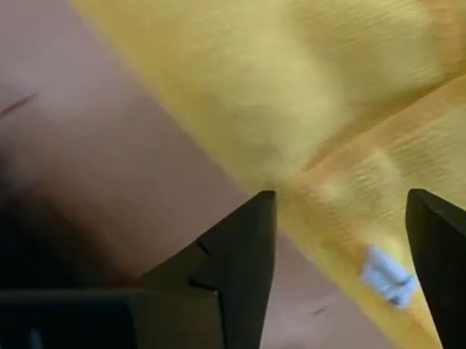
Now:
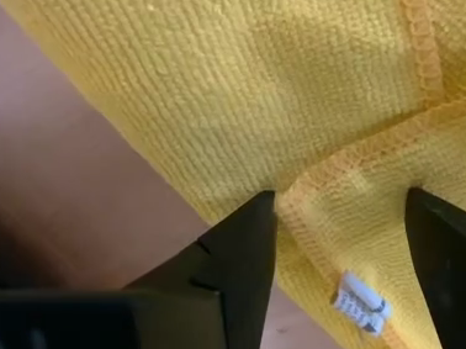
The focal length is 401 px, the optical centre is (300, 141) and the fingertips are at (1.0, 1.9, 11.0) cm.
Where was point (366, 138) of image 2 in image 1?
[390, 118]
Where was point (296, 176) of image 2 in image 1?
[322, 160]
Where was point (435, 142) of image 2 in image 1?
[456, 114]
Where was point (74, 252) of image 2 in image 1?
[125, 235]
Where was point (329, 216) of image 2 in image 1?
[357, 197]
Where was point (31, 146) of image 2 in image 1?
[88, 137]
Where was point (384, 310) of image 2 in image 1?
[409, 283]
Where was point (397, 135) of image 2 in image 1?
[419, 111]
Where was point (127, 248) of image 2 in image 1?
[171, 230]
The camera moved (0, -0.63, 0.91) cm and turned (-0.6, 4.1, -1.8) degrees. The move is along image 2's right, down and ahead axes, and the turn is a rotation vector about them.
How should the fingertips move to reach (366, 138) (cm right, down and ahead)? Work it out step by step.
Same point in image 1: (390, 118)
Lens distortion: small
Without the rotation = (390, 118) rotated by (0.6, -4.1, 1.8) degrees = (361, 116)
Parallax in y = 116 - 138 = -22 px
Pixels from centre = 116 - 141 = -25 px
Depth = (focal length * move down - pixels from centre * move ahead) / parallax = (401 * (-0.63) - (-25) * 0.91) / (-22) = (-252.63 - (-22.75)) / (-22) = -229.88 / (-22) = 10.4 cm
Right of the camera = (x - centre x) * depth / focal length = (366 - 300) * 10.4 / 401 = 1.7 cm
Down from the camera = (y - centre y) * depth / focal length = (138 - 141) * 10.4 / 401 = -0.1 cm
Offset = (right, down, depth) - fingertips = (1.7, -0.1, 10.4) - (1.0, 1.9, 11.0) = (0.7, -2.0, -0.6) cm
Would the fingertips close on that exact spot? no
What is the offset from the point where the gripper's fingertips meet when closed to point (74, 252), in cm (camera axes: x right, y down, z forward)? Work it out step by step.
Same point in image 1: (125, 235)
Lens distortion: small
Without the rotation = (125, 235) rotated by (0.6, -4.1, 1.8) degrees = (87, 228)
Parallax in y = 228 - 252 = -24 px
Pixels from centre = 228 - 141 = 87 px
Depth = (focal length * move down - pixels from centre * move ahead) / parallax = (401 * (-0.63) - 87 * 0.91) / (-24) = (-252.63 - 79.17) / (-24) = -331.8 / (-24) = 13.8 cm
Right of the camera = (x - centre x) * depth / focal length = (74 - 300) * 13.8 / 401 = -7.8 cm
Down from the camera = (y - centre y) * depth / focal length = (252 - 141) * 13.8 / 401 = 3.8 cm
Offset = (right, down, depth) - fingertips = (-7.8, 3.8, 13.8) - (1.0, 1.9, 11.0) = (-8.8, 1.9, 2.8) cm
Would the fingertips close on that exact spot? no
